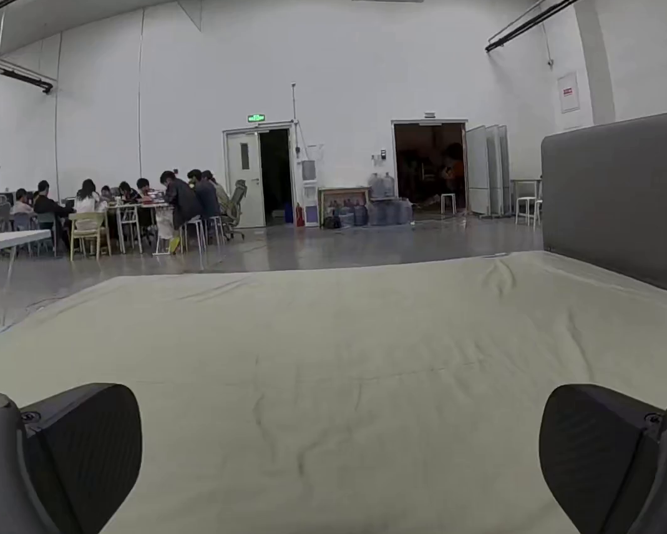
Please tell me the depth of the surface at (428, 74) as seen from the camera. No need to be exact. 6.6 metres
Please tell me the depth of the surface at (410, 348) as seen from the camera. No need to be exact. 0.7 metres
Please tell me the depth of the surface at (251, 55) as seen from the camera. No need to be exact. 6.3 metres
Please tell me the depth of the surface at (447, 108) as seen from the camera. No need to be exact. 6.8 metres
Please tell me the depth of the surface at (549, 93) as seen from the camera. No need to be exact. 6.8 metres
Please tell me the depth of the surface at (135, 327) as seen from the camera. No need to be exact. 0.9 metres
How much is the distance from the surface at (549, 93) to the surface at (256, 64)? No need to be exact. 6.9 metres
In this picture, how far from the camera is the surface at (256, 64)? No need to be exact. 6.4 metres
